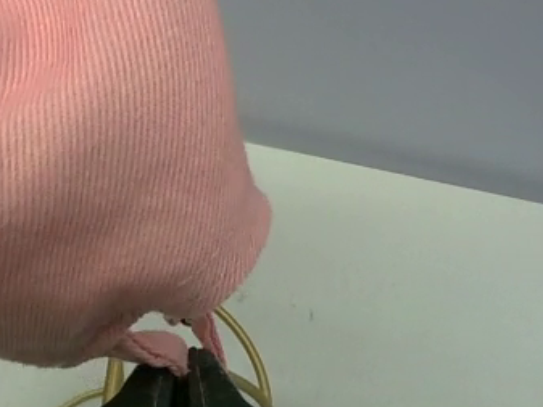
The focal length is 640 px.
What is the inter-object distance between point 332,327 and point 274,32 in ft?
0.82

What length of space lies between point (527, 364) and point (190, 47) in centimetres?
51.0

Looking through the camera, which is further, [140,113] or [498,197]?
[498,197]

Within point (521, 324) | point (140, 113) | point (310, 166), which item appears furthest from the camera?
point (310, 166)

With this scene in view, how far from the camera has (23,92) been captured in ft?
0.35

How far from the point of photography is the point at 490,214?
63.1 centimetres

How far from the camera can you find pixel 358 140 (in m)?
0.64

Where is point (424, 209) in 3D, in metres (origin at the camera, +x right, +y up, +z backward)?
(0.140, -0.008, -0.619)

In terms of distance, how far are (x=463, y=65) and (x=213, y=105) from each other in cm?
47.3

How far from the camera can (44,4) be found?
114mm

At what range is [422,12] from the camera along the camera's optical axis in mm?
522

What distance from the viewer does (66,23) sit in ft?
0.37

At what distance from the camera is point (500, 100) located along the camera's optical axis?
58.4 centimetres

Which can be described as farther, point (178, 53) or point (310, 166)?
point (310, 166)

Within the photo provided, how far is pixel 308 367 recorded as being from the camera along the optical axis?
50.5 cm

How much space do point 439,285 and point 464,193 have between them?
0.11 metres

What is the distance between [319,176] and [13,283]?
51.9 cm

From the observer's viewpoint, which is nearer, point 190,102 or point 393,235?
point 190,102

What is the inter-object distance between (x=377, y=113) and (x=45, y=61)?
1.707 feet

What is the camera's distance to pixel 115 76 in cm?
11.0

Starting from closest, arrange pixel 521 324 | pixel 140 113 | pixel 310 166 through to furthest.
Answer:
pixel 140 113
pixel 521 324
pixel 310 166

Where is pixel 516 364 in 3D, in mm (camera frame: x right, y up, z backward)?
(201, -134, -543)

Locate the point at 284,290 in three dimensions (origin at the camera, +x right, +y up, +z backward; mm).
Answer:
(10, -74, -541)
